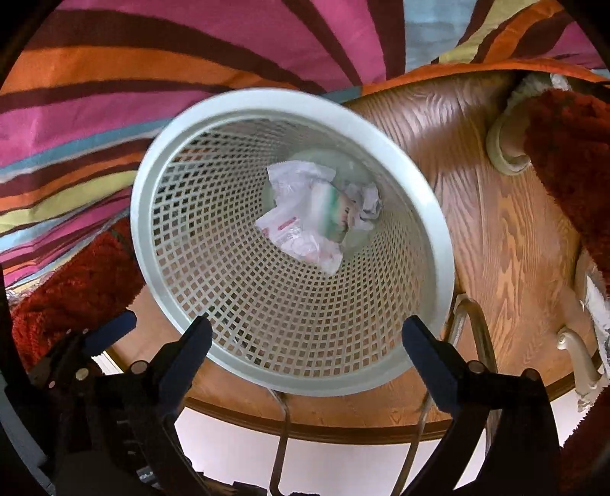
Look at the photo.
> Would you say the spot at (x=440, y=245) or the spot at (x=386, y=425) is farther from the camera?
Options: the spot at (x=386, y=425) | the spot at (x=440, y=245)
the spot at (x=386, y=425)
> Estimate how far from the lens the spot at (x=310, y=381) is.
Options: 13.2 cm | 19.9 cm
19.9 cm
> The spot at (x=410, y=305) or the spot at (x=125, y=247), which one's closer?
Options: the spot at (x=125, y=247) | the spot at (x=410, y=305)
the spot at (x=410, y=305)
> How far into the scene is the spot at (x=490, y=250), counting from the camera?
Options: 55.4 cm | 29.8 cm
29.8 cm
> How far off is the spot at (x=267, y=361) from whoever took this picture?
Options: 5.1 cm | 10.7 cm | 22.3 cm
22.3 cm
